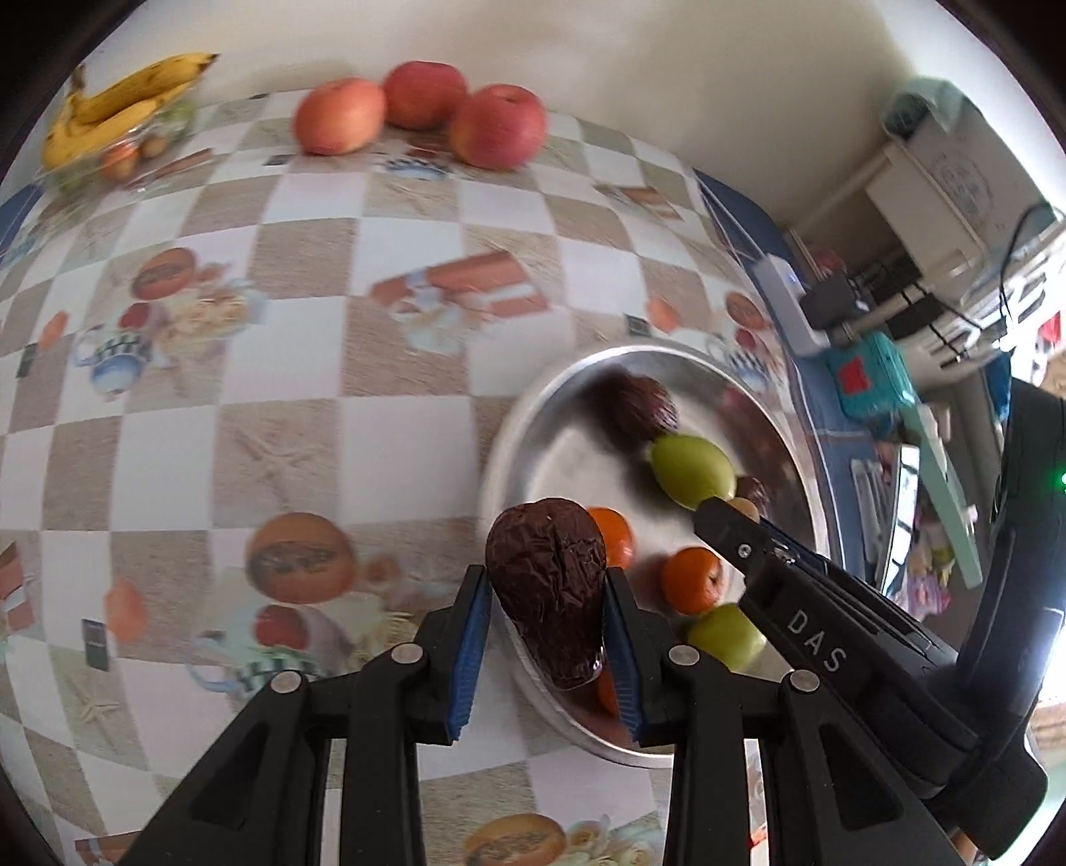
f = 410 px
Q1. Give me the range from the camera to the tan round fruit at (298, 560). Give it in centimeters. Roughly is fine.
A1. 15

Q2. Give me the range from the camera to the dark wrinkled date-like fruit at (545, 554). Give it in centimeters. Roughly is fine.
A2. 11

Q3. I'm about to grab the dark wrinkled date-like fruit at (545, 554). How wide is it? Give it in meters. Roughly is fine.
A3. 0.03

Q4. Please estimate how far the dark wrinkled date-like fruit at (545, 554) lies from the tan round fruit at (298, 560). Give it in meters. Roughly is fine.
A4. 0.12

